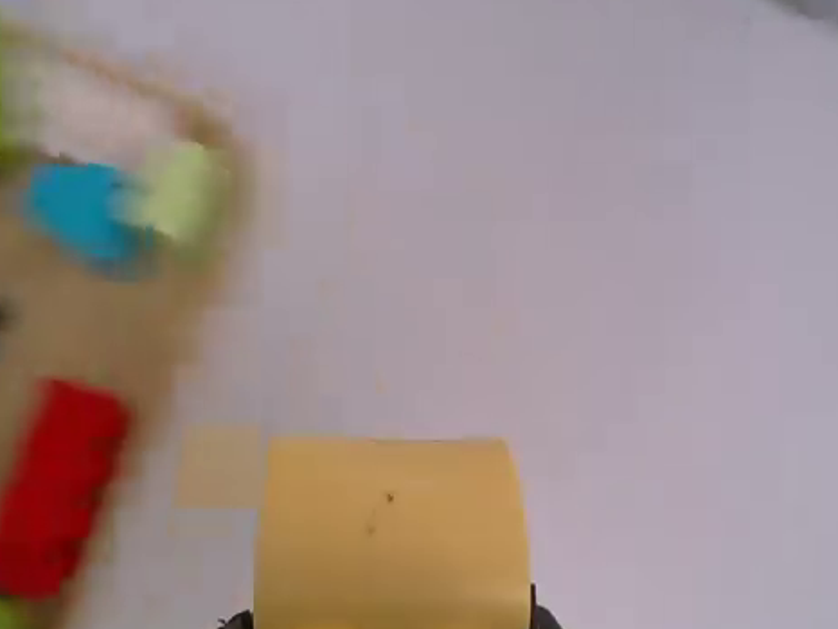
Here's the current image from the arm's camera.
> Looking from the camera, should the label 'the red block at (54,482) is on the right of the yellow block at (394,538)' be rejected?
yes
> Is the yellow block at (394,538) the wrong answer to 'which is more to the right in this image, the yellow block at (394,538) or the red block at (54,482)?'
no
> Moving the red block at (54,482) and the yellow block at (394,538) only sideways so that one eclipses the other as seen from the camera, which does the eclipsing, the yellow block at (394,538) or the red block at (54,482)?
the yellow block
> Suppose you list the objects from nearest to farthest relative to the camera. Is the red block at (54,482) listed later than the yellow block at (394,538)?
yes
